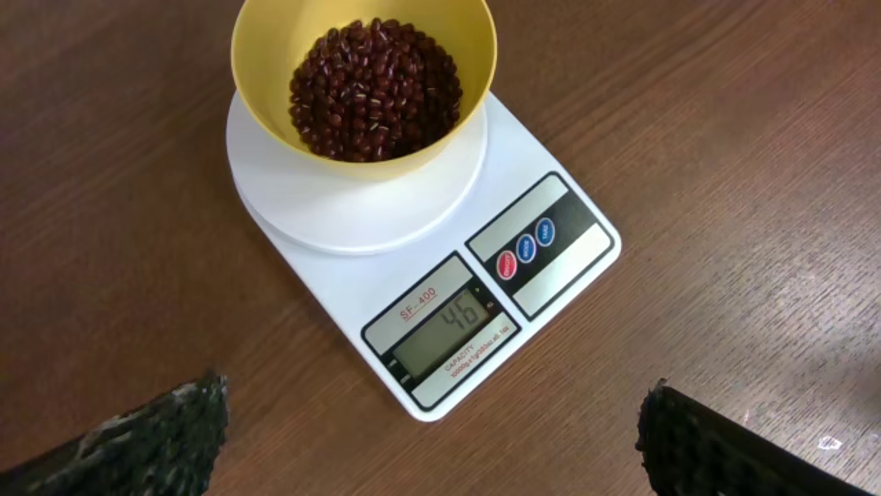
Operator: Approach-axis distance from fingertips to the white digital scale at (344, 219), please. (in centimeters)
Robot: 14.6 cm
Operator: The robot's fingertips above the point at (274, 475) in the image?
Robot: yes
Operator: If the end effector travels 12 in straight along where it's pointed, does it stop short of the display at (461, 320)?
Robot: no
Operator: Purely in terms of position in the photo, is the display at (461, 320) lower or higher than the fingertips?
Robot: higher
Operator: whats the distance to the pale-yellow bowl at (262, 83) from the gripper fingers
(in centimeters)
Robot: 18.8 cm
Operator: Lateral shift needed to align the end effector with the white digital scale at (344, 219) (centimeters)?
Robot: left by 5.0 cm
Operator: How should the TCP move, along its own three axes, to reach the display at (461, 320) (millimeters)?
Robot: right by 11 mm, down by 67 mm, forward by 127 mm
